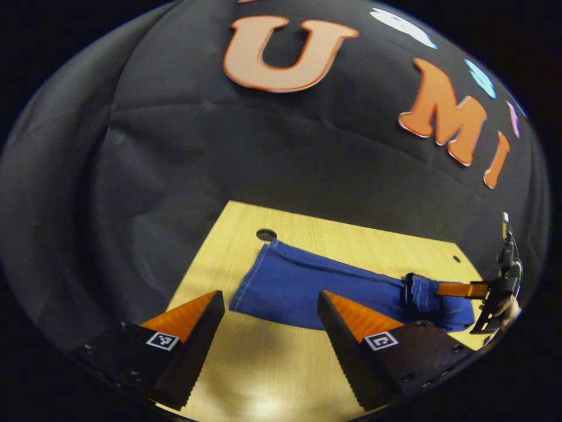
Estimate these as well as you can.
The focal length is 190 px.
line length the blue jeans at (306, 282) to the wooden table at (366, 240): 30.4 cm
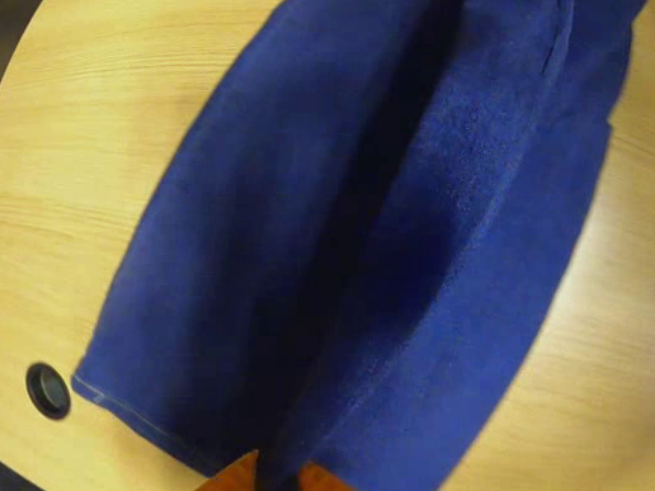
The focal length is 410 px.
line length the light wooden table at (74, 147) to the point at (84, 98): 5.1 cm
